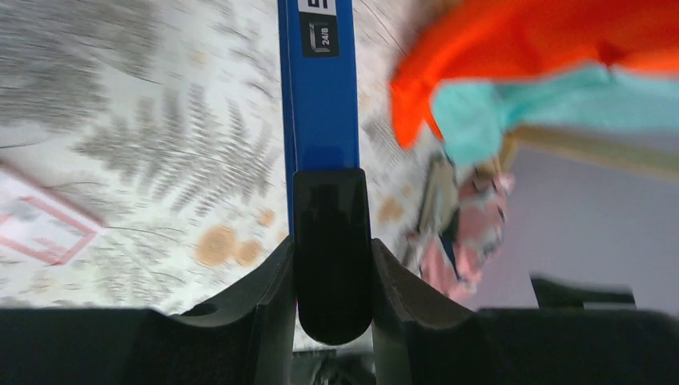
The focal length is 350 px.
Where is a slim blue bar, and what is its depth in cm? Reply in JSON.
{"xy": [317, 28], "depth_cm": 11.8}
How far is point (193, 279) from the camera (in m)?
0.30
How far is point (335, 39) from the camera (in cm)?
11.9
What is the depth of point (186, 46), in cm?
23.2
